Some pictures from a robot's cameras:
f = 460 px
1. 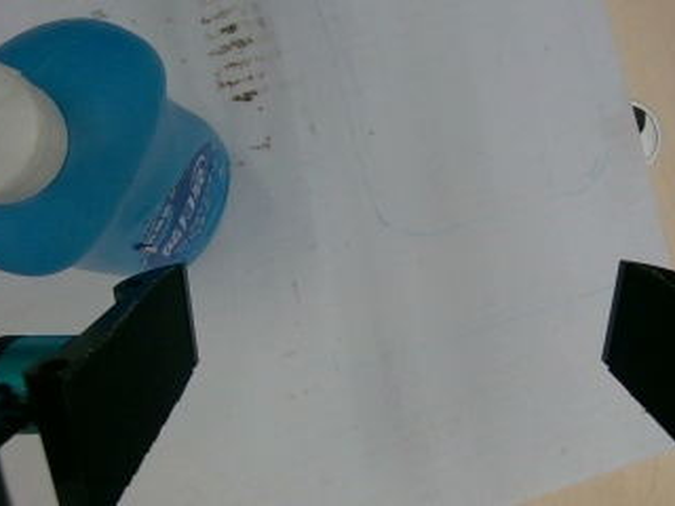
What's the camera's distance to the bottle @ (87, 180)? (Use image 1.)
5 inches
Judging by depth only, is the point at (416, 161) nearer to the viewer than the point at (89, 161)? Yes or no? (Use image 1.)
No
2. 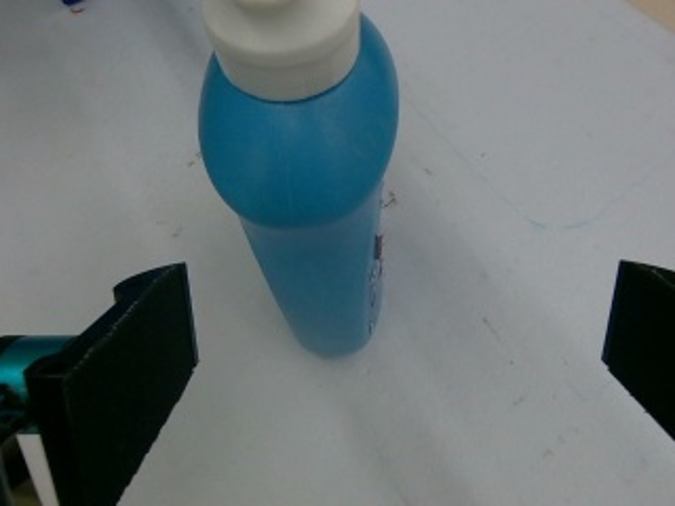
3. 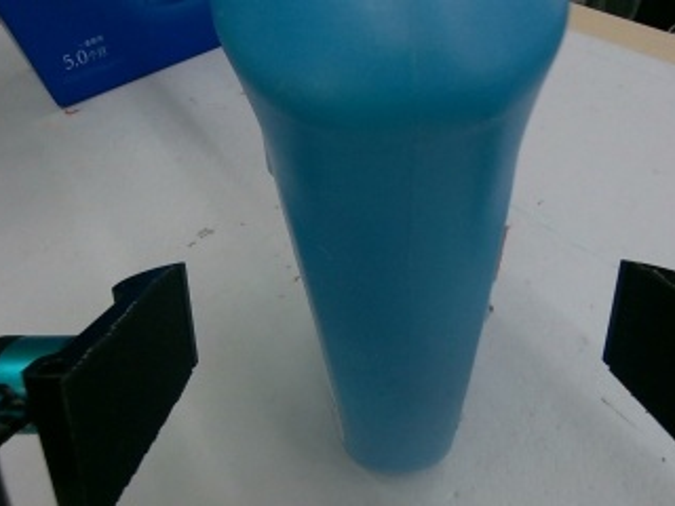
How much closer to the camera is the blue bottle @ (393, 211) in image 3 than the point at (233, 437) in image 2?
7 inches
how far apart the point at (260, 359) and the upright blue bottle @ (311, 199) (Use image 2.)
6 inches
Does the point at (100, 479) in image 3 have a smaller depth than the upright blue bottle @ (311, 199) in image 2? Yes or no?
Yes
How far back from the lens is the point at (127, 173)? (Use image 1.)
5 inches
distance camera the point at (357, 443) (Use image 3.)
6 inches
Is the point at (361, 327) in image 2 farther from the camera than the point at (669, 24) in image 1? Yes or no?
No
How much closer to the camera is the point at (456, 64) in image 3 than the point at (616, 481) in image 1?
11 inches
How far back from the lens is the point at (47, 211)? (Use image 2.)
12 inches
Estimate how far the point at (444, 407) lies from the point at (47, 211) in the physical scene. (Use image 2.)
11 inches
